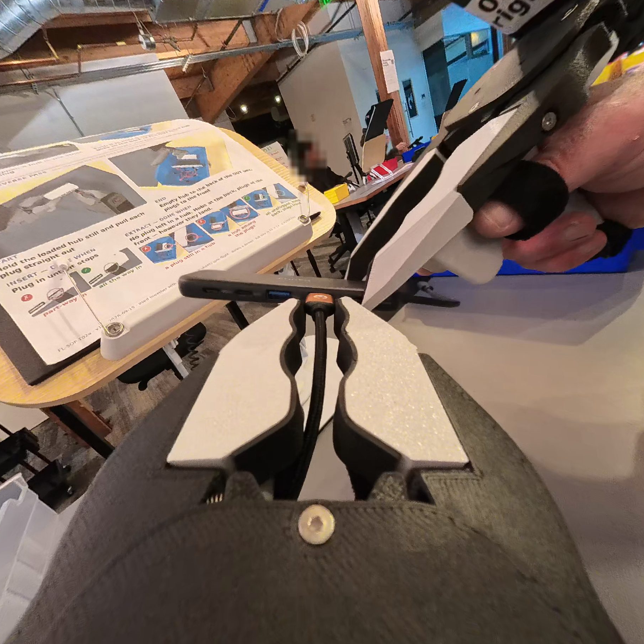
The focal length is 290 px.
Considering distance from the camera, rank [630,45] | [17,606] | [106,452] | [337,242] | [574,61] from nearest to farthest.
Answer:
[574,61] → [630,45] → [17,606] → [106,452] → [337,242]

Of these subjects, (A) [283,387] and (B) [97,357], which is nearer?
(A) [283,387]

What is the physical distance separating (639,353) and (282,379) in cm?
29.4

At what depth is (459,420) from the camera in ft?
0.234

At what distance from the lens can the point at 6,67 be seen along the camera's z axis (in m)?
2.628

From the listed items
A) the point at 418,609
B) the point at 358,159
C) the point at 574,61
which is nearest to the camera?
the point at 418,609

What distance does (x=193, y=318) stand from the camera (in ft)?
0.751

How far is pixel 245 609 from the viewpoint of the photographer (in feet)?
0.130

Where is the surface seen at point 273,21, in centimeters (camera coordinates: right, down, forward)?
(-73.2, -449.7, 432.2)

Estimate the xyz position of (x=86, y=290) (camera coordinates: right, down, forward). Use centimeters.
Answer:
(-18.1, -2.4, 21.7)

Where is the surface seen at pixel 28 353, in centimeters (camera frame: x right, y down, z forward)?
(-19.4, 2.1, 18.5)

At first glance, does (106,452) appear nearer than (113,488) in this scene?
No

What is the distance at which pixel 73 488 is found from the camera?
1.736 m

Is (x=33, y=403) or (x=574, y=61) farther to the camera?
(x=33, y=403)

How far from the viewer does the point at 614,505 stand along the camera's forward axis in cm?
15.7

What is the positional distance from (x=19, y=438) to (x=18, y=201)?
2137 mm

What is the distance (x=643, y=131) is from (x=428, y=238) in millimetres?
94

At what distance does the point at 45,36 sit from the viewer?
2471 mm

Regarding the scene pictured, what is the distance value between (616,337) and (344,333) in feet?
0.914

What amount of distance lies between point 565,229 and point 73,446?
10.080 feet

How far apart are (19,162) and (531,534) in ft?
1.501

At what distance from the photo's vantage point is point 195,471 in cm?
6.1

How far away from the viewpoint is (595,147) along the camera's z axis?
0.398ft
